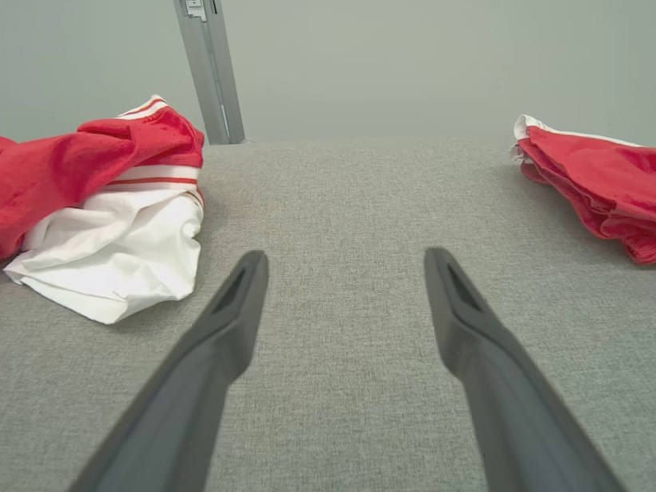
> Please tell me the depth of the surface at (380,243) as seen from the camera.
10.9 in
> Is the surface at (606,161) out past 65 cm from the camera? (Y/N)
N
